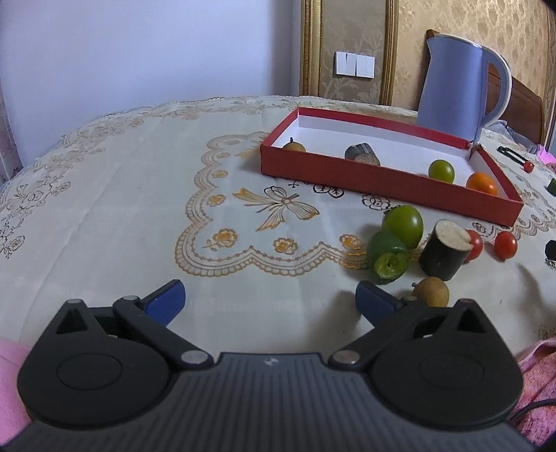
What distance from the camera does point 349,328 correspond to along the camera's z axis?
0.134 m

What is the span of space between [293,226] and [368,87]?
36.01 inches

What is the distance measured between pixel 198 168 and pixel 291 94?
757 mm

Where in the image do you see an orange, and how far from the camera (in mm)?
(481, 182), 221 mm

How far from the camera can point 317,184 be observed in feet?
0.850

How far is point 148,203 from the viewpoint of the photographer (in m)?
0.233

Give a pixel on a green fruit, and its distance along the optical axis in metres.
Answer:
(441,170), 0.247 metres

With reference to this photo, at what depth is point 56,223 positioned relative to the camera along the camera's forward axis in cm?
20.6

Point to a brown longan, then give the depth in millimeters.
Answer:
(431, 292), 127 millimeters

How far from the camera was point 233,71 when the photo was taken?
0.812 metres

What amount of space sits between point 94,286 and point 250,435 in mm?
168

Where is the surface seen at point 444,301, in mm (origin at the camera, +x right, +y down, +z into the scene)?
(104, 49, 125)

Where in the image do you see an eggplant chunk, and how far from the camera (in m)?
(444, 248), 0.146 m

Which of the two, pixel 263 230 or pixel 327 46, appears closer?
pixel 263 230

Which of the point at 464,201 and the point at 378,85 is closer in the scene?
the point at 464,201

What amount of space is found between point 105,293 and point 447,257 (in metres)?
0.235

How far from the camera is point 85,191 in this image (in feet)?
0.843

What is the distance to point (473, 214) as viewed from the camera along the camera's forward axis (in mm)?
215

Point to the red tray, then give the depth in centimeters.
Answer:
(382, 184), 23.4 centimeters

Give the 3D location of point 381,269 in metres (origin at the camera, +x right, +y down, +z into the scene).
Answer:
(0.071, 0.032, 0.154)

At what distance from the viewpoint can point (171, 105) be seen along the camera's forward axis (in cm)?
57.2

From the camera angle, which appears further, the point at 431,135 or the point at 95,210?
the point at 431,135
